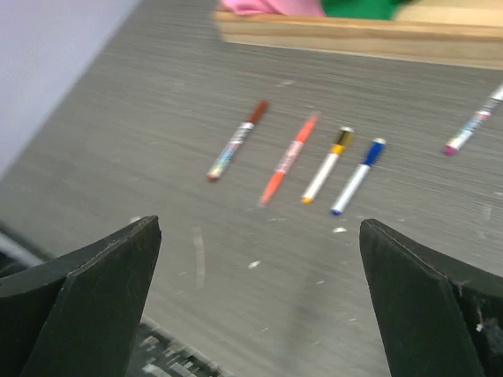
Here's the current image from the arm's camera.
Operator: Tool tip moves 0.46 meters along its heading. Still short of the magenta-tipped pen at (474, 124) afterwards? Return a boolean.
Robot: False
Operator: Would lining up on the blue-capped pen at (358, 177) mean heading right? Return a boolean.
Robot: True
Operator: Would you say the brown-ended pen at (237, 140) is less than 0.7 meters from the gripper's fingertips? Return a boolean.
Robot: True
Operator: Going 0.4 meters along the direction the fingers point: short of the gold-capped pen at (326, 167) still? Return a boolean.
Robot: False
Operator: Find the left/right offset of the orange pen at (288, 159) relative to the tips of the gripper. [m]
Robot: 0.034 meters right.
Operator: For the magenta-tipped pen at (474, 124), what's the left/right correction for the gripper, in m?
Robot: 0.245 meters right.
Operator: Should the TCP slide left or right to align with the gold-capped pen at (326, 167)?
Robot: Right.
